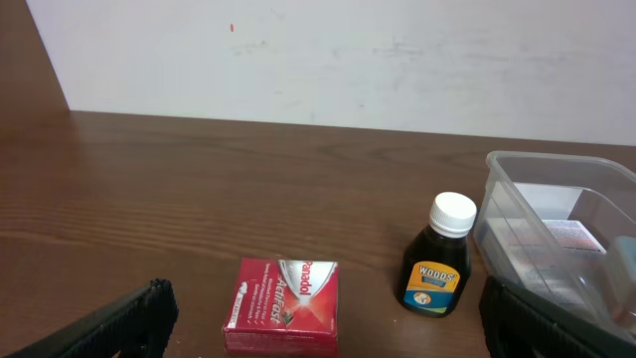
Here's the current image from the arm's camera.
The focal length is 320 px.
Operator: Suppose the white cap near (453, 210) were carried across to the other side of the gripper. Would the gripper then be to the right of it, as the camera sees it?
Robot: yes
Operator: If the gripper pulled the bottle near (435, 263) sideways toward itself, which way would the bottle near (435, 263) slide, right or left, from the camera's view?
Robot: left
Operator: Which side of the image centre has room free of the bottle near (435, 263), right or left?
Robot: left
